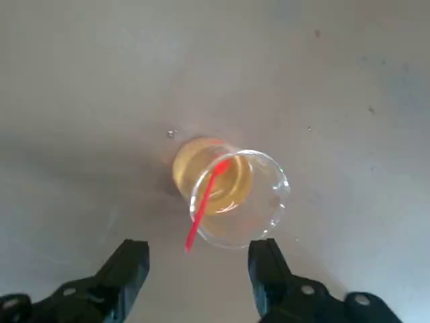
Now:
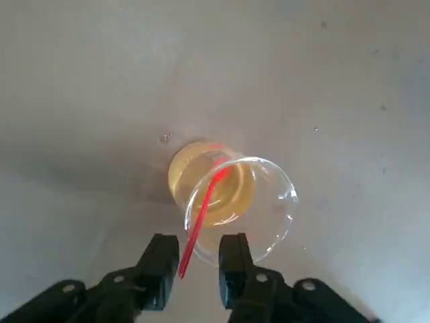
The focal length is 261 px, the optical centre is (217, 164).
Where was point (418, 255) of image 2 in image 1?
[404, 249]
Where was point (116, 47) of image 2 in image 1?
[129, 51]
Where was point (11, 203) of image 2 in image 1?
[32, 190]
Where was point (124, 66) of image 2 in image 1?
[136, 68]
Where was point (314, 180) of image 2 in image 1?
[307, 175]
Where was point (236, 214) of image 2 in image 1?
[235, 203]
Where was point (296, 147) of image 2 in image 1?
[291, 145]
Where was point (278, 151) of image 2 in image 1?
[274, 148]
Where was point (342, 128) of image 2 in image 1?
[334, 128]
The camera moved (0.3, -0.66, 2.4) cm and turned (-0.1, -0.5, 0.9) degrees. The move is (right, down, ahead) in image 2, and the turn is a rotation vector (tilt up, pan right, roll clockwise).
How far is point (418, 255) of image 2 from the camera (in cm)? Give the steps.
Match in image 1: (404, 249)
Lens distortion: small
With the camera's turn undone = (404, 249) rotated by (0.1, 0.5, -0.9) degrees = (409, 246)
Shift in x = 409 - 418 = -9 px, too small to triangulate
Estimated depth ≈ 39.7 cm
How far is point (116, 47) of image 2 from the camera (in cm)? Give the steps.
Match in image 1: (129, 51)
Lens distortion: small
With the camera's turn undone = (129, 51) rotated by (0.1, 0.5, -0.9) degrees = (130, 52)
Shift in x = 130 - 116 = 14 px
Pixels from centre = 130 - 217 = -87 px
Depth = (focal length · move right - pixels from centre · move ahead) / shift = (261 · 0.3 - (-87) · 2.4) / 14 = (78.3 - (-208.8)) / 14 = 287.1 / 14 = 20.5 cm
